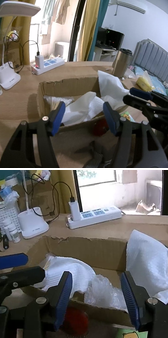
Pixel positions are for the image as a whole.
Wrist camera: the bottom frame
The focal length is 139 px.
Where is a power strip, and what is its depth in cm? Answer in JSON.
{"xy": [94, 216], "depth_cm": 46.1}
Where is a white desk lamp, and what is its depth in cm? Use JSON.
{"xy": [31, 225], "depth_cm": 46.1}
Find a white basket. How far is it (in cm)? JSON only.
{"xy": [6, 216], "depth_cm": 43.3}
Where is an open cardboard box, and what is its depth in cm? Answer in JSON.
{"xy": [89, 246], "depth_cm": 26.1}
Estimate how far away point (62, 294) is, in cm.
8.7
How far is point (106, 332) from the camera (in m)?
0.166
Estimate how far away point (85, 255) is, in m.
0.274
